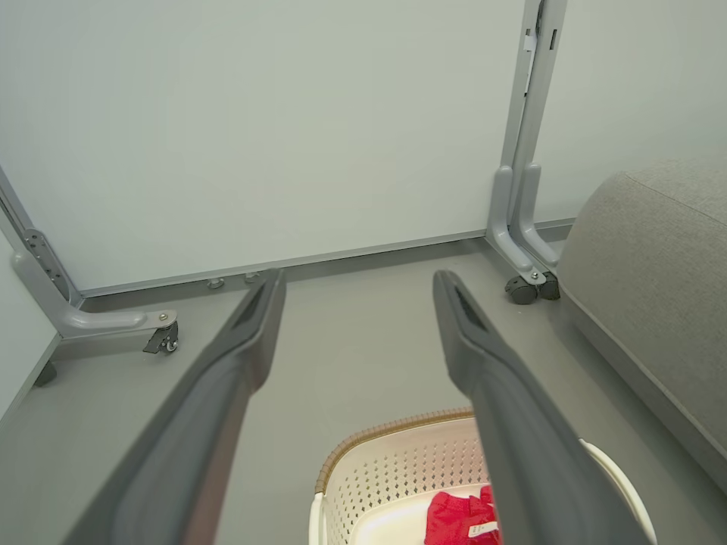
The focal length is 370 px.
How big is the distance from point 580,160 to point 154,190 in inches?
35.75

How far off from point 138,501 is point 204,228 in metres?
0.757

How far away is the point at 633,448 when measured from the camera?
0.550 metres

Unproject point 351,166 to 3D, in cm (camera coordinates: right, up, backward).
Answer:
(-2.2, 21.3, -73.5)

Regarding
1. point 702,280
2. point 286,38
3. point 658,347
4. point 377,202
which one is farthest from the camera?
point 377,202

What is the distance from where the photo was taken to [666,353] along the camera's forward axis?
18.95 inches

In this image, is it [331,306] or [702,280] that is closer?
[702,280]

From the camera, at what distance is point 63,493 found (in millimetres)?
517

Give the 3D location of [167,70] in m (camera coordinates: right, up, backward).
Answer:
(-0.315, 0.326, -0.568)

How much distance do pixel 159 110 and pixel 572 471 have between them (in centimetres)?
72.5

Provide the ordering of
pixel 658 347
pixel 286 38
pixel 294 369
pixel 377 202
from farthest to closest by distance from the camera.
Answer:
pixel 377 202 > pixel 294 369 > pixel 286 38 > pixel 658 347

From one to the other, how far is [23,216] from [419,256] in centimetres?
82.9

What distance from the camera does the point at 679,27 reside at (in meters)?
0.710

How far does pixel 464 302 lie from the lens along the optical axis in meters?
0.095

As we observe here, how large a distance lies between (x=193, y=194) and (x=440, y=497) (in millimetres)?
648

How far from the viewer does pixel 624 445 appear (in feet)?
1.816

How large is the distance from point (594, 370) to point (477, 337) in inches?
27.82

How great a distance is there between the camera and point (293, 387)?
655mm

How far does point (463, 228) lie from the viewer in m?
0.887

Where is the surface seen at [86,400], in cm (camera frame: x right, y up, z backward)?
(-49.8, -23.1, -64.1)

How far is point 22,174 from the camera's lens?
0.600 meters

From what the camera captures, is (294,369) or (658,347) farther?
(294,369)

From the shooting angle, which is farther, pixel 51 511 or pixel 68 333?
pixel 68 333
